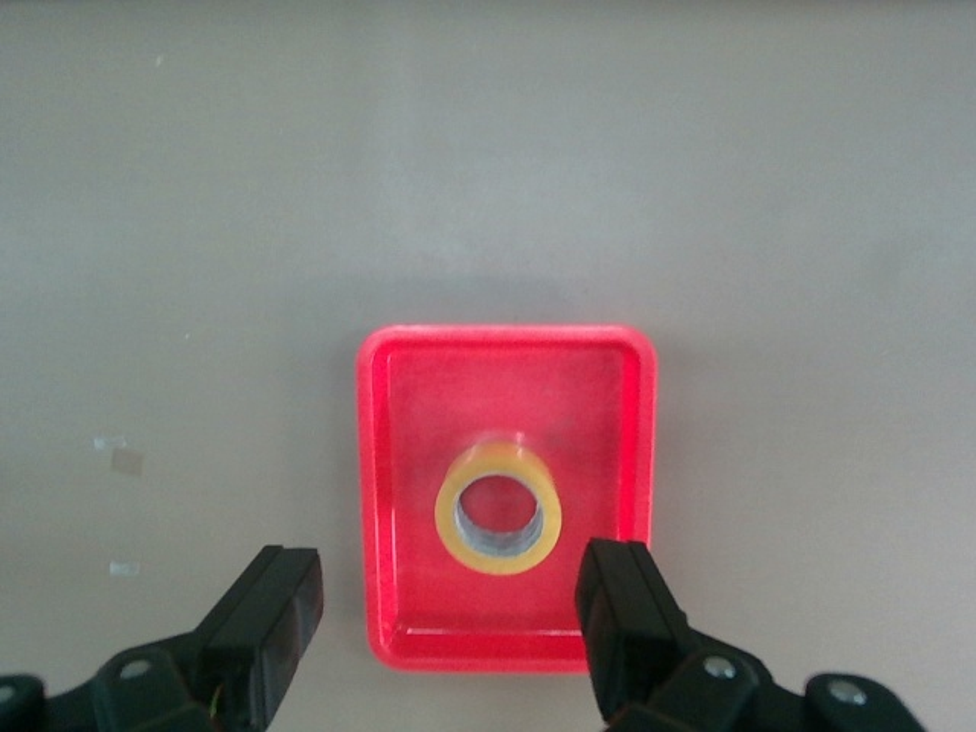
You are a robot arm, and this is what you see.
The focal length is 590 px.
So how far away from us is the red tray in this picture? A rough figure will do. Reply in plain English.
Close to 548 millimeters.
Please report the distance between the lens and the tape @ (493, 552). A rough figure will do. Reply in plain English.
530 millimeters.
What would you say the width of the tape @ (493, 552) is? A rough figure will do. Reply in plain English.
109 millimeters wide.
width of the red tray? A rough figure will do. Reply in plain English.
I'd estimate 262 millimeters.
